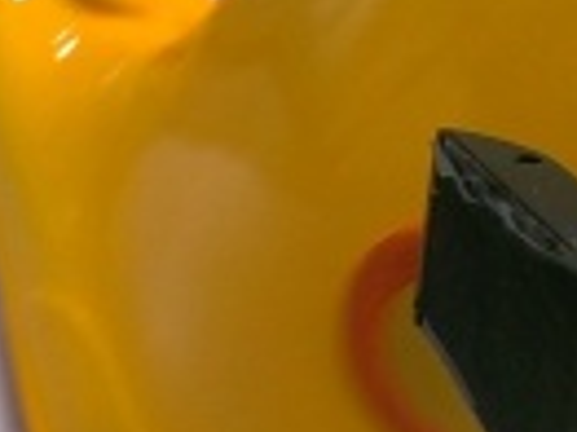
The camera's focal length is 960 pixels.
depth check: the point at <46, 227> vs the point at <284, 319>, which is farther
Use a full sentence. Of the point at <46, 227> and the point at <284, 319>, the more remote from the camera is the point at <46, 227>.
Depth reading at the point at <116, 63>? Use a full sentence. The depth of the point at <116, 63> is 0.249 m.
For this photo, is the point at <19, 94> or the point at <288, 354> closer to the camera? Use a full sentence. Between the point at <19, 94> and the point at <288, 354>, the one that comes first in depth is the point at <288, 354>.
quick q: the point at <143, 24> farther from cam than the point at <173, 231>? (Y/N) Y
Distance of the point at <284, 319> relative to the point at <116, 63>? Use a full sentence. The 3D distance between the point at <116, 63> and the point at <284, 319> comes to 0.097 m.
